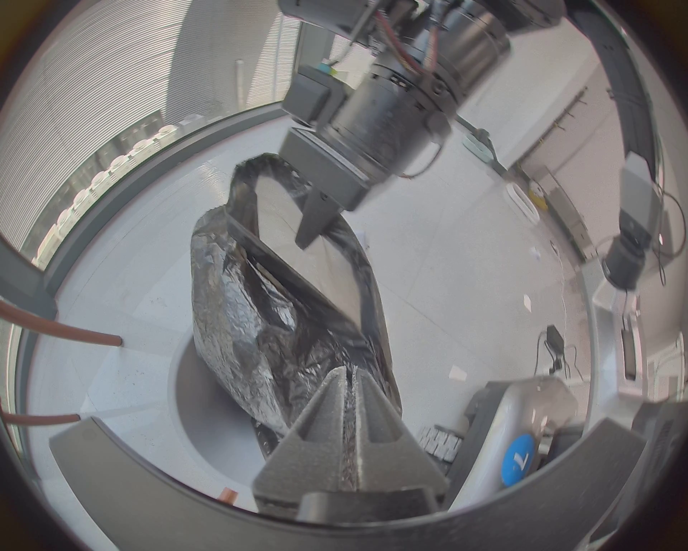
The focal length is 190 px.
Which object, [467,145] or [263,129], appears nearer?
[263,129]

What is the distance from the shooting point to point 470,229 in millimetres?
773

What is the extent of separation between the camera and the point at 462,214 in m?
0.80

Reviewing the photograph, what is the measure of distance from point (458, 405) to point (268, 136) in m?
1.20

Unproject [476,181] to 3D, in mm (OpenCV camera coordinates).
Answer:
(944, -670, 1067)

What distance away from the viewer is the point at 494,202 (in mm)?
1027

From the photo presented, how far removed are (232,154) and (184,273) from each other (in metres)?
0.48

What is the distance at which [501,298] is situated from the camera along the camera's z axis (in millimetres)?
651

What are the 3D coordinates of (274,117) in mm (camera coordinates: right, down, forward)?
(-336, -772, 707)

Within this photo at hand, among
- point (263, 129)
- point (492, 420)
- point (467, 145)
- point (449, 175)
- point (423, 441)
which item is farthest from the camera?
point (467, 145)

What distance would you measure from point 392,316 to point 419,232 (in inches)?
13.63

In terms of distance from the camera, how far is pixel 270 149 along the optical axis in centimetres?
62.3

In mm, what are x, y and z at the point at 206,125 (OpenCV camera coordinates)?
(-557, -614, 516)

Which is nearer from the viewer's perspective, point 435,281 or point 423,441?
point 423,441

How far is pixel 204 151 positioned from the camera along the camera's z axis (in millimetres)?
533

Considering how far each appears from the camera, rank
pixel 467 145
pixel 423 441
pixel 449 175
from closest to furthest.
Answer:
1. pixel 423 441
2. pixel 449 175
3. pixel 467 145

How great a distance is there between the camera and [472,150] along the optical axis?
137.7 cm

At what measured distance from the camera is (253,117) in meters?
0.62

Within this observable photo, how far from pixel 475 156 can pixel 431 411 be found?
2.06 meters

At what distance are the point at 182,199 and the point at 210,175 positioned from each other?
0.416 feet

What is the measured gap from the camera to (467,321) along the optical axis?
550 millimetres

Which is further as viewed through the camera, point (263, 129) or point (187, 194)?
point (263, 129)

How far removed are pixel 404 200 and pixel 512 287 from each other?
67.6 cm
